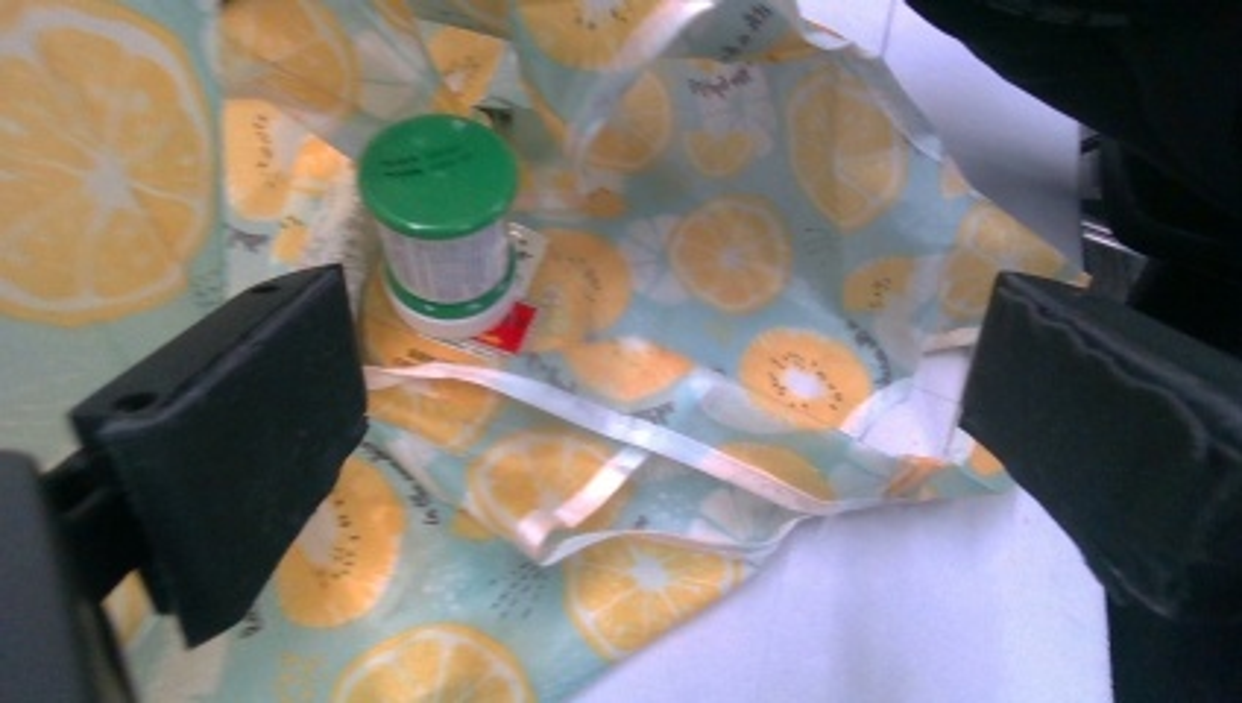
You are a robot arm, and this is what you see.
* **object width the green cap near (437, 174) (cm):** 3.8
